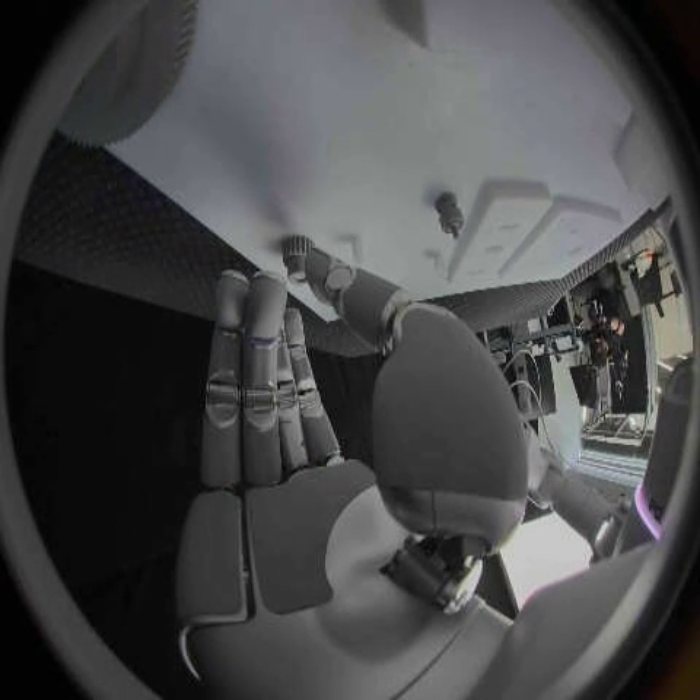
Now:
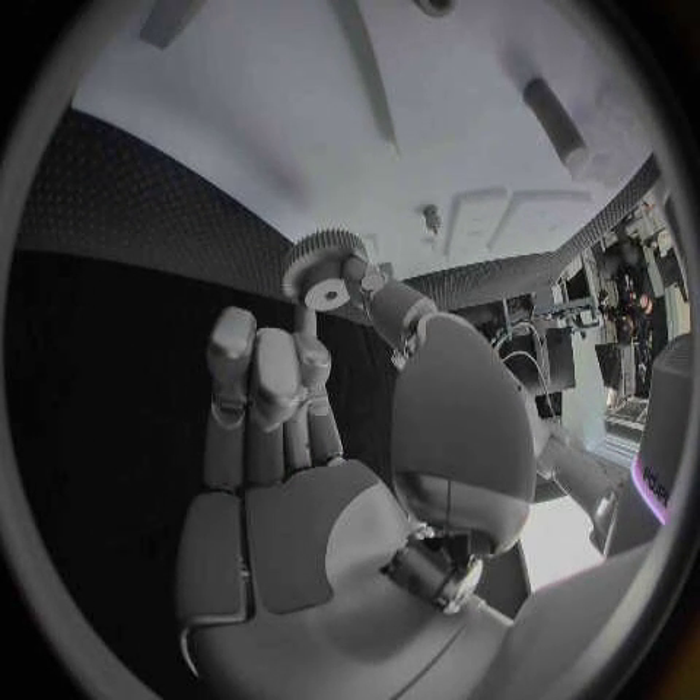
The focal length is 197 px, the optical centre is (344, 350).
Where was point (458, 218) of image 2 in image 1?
[484, 220]
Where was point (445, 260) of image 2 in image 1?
[445, 285]
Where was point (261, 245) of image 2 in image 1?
[188, 244]
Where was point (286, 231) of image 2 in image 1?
[216, 218]
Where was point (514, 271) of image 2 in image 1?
[511, 301]
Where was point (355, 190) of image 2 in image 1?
[329, 139]
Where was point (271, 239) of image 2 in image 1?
[200, 234]
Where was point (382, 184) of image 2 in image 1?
[380, 134]
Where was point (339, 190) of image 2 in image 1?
[299, 136]
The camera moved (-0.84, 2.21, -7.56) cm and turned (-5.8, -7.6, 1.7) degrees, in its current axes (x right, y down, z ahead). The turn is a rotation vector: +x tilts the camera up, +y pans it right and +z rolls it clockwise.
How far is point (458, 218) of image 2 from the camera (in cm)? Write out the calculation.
Match in image 1: (484, 220)
Lens distortion: too large to triangulate
Estimated depth: about 15.5 cm
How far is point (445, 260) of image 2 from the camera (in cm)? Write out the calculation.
Match in image 1: (445, 285)
Lens distortion: too large to triangulate
Estimated depth: about 26.0 cm
